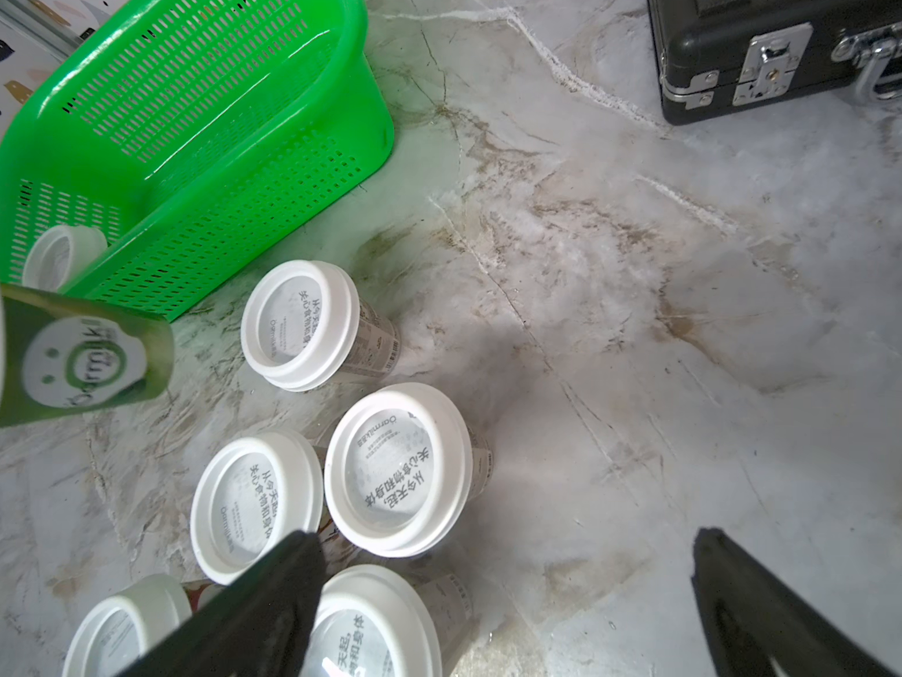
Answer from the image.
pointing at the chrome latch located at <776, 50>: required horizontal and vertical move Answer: right by 13.7 cm, up by 11.7 cm
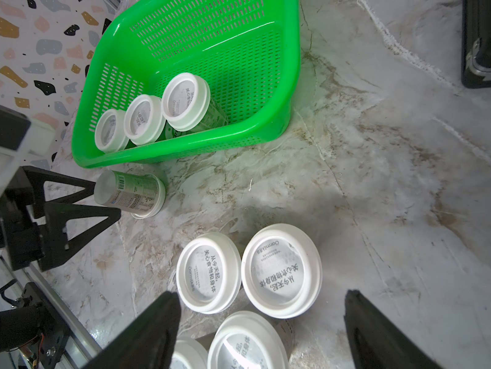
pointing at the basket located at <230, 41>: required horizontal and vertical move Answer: left by 6.0 cm, up by 13.4 cm
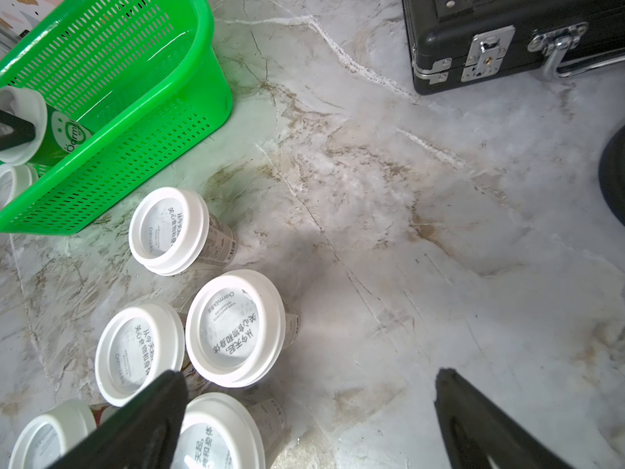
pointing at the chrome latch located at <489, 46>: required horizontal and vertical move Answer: right by 13.5 cm, up by 11.7 cm
